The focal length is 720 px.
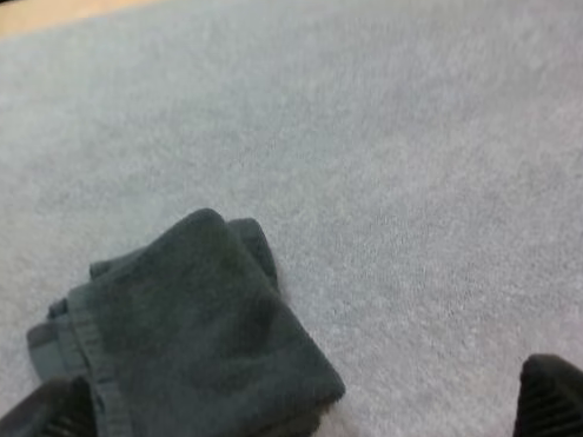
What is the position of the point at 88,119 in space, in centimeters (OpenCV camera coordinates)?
(-17.0, -8.3, 60.2)

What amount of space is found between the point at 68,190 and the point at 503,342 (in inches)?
13.36

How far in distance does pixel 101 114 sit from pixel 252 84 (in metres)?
0.13

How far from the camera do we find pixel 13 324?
0.49 metres

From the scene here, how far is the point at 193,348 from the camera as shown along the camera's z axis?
42.5 centimetres

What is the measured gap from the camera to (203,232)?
0.46m

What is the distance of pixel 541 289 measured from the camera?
1.539 ft

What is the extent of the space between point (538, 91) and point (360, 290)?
225mm

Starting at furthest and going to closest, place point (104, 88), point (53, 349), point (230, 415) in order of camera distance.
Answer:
point (104, 88), point (53, 349), point (230, 415)

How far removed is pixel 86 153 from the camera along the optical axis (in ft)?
1.90

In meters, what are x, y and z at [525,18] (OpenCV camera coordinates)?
(0.197, -0.168, 0.619)

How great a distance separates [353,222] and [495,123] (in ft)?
0.46

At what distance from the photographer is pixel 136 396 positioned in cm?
40.9

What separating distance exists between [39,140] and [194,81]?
0.453 ft

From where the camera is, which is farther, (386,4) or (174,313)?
(386,4)

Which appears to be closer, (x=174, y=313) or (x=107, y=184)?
(x=174, y=313)

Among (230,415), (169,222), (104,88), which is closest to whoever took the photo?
(230,415)

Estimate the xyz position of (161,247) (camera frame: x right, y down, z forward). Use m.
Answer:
(-0.085, 0.019, 0.468)

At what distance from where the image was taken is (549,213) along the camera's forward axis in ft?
1.65

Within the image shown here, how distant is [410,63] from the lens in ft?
1.98

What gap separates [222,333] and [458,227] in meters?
0.19

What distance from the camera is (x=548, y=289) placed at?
469mm

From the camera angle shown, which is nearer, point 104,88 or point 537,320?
point 537,320
